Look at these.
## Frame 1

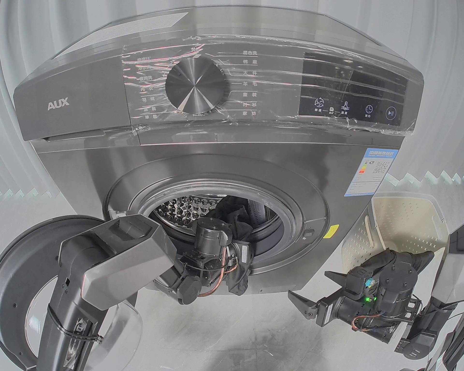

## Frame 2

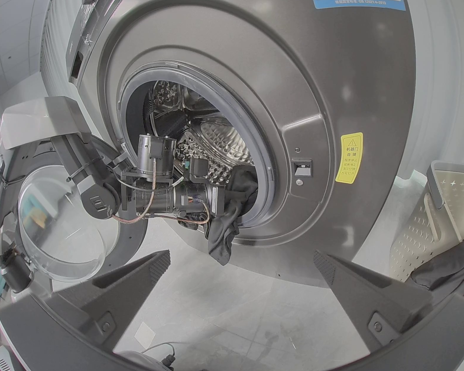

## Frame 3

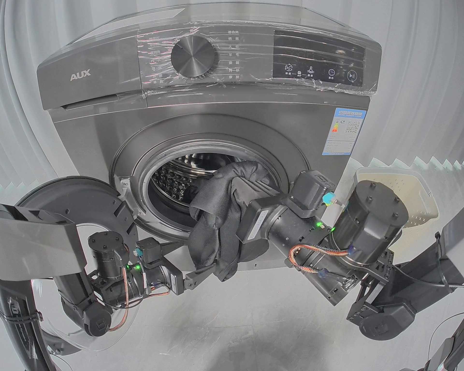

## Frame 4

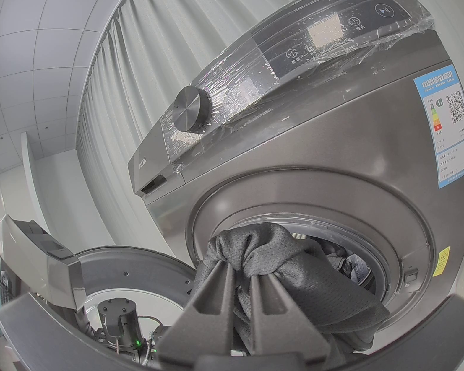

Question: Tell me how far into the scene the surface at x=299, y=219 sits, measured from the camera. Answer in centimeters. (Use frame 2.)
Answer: Around 21.6 cm

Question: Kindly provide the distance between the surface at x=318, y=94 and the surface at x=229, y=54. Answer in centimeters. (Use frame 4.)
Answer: Around 11.4 cm

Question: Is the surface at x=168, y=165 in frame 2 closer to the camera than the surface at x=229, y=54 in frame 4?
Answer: No

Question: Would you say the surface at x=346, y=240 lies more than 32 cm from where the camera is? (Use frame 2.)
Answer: No

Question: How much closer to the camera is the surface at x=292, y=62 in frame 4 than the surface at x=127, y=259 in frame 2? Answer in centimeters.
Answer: 31.4 cm

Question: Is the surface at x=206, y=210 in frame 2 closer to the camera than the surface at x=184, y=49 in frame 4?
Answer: Yes

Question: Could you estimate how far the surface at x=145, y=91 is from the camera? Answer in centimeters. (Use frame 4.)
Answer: Around 92.6 cm

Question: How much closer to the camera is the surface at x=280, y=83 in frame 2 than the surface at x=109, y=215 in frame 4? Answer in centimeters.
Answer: 222.2 cm

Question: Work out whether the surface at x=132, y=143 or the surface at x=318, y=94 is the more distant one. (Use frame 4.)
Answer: The surface at x=132, y=143

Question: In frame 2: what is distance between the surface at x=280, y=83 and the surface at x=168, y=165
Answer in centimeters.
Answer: Around 17.7 cm

